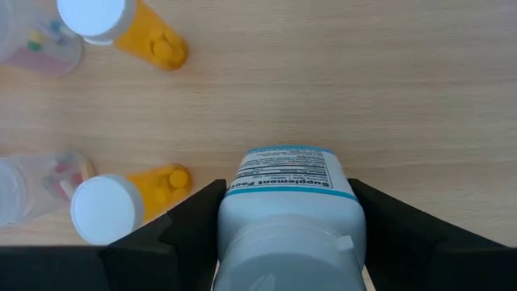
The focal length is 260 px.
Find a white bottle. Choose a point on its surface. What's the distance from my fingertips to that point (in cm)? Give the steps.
Where the fingertips would meet: at (284, 193), depth ≈ 11.0 cm
White bottle: at (292, 238), depth ≈ 6.6 cm
Forward = object depth - fingertip depth = 6.6 - 11.0 = -4.4 cm
Right of the fingertips ≈ -0.2 cm
Down from the fingertips ≈ 0.4 cm
Straight-line distance = sqrt(forward^2 + right^2 + down^2) = sqrt((-4.4)^2 + (-0.2)^2 + 0.4^2) = 4.4 cm
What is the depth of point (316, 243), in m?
0.065
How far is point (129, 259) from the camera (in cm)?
4.3
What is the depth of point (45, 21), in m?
0.136
